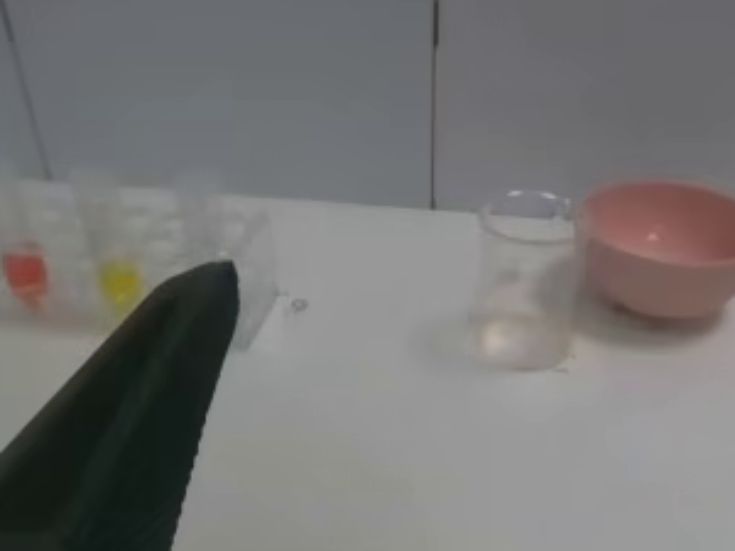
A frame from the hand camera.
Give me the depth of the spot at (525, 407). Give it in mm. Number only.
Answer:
522
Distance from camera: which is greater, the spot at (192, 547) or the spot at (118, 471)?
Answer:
spot at (192, 547)
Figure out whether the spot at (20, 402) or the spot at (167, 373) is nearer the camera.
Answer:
spot at (167, 373)
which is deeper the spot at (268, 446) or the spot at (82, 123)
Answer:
spot at (82, 123)
